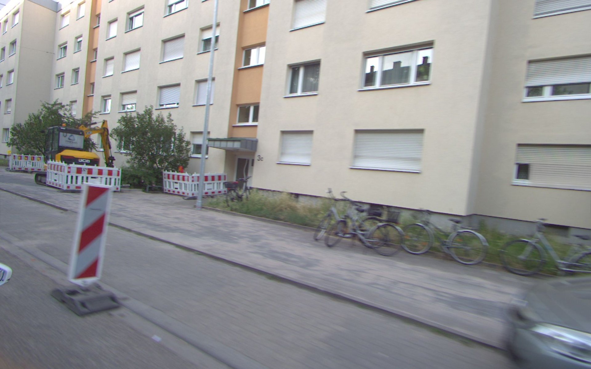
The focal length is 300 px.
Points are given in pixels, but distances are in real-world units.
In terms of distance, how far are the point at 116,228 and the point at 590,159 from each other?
13.7 meters

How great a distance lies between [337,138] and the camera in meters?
11.6

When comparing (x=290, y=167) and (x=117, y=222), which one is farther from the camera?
(x=290, y=167)

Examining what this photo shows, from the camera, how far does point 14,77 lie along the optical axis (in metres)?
28.7

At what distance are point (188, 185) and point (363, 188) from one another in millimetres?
7878

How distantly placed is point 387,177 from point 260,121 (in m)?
6.42

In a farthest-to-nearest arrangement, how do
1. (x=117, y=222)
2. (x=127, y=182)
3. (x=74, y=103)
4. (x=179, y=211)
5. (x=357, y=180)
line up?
1. (x=74, y=103)
2. (x=127, y=182)
3. (x=357, y=180)
4. (x=179, y=211)
5. (x=117, y=222)

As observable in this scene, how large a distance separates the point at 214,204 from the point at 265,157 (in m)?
3.40

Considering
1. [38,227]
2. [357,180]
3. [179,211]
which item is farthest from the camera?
[357,180]

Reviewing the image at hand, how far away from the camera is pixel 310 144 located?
1250 cm

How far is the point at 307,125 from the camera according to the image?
12.4m

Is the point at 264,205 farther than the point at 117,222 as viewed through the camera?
Yes

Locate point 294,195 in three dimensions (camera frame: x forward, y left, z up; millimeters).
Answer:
(12999, 93, -126)

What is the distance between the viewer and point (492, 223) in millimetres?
10805

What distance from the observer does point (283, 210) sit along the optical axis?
10800 mm

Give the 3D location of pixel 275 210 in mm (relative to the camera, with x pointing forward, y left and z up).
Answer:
(10482, 747, -590)

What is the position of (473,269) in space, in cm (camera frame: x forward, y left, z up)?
(622, -362, -152)

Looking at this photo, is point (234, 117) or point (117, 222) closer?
point (117, 222)

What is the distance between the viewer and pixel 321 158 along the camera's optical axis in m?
12.0

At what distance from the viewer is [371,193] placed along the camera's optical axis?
1080 cm

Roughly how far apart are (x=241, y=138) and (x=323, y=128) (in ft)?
16.2

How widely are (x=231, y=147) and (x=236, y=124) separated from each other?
8.19ft

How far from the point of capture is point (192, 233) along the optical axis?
23.2 feet
